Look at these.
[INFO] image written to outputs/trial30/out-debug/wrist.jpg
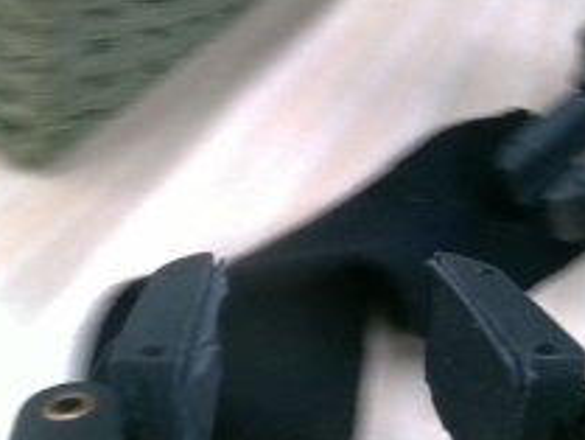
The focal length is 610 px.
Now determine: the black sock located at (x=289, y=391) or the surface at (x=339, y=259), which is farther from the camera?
The surface at (x=339, y=259).
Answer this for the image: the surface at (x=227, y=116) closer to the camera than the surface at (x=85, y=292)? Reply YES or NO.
NO.
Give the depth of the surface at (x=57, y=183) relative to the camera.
17.6cm.
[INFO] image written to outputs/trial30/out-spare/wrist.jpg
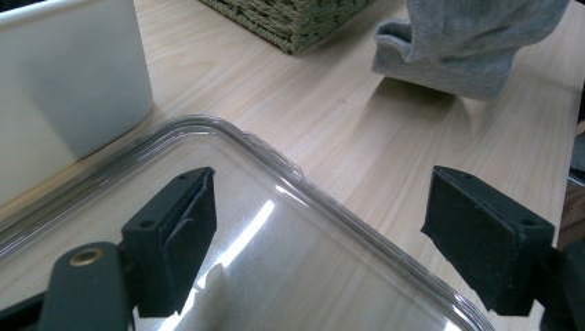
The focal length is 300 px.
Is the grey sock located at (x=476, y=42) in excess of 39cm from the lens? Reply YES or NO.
NO.
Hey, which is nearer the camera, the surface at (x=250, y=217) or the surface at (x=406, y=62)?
The surface at (x=250, y=217).
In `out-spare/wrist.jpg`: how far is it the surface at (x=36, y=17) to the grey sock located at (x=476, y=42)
19.4cm.
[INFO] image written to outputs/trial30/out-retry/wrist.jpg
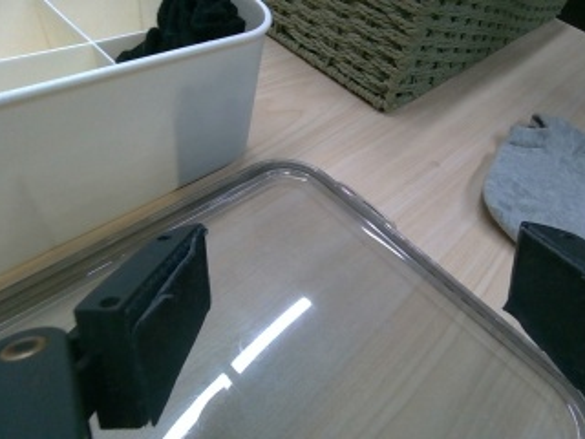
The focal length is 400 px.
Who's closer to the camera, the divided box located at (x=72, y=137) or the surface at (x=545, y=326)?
The surface at (x=545, y=326).
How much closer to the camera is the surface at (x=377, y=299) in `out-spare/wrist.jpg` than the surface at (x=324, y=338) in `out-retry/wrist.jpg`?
3.0cm.
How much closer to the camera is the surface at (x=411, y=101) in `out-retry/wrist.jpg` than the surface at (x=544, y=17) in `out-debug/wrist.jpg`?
8.3cm.
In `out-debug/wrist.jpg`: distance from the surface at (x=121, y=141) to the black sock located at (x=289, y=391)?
9.6cm.
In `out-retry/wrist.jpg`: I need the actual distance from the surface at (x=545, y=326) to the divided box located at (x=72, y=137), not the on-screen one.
14.8cm.
